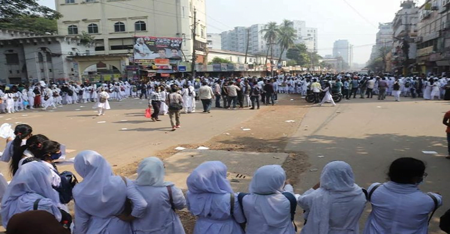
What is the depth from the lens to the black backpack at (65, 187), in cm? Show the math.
Opposite edges: (70, 171), (61, 202)
Actual size parallel to the image plane ≈ 32.5 cm
Apparent size = √((70 - 61)² + (202 - 171)²) = 32 px
Focal length ≈ 310 px
Distance = focal length · actual size / apparent size = 310 · 32.5 / 32 = 314.8 cm
